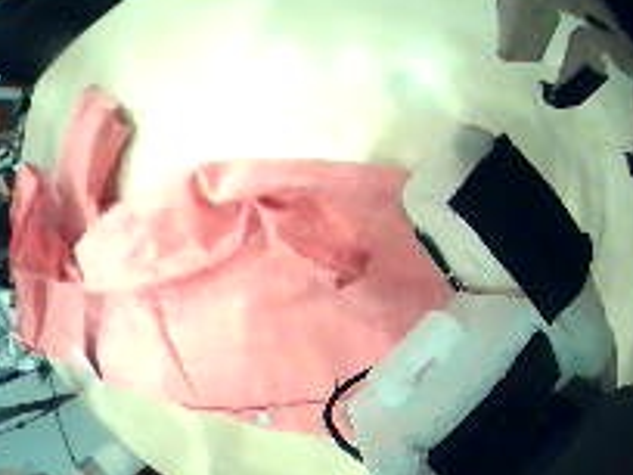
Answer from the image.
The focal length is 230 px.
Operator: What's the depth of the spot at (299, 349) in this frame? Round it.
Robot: Its depth is about 13 centimetres.
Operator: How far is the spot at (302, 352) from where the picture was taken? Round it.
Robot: I'd estimate 13 centimetres.
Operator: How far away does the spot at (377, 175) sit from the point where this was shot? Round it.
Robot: That's 12 centimetres.
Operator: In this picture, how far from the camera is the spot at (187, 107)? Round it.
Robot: The camera is 15 centimetres from the spot at (187, 107).
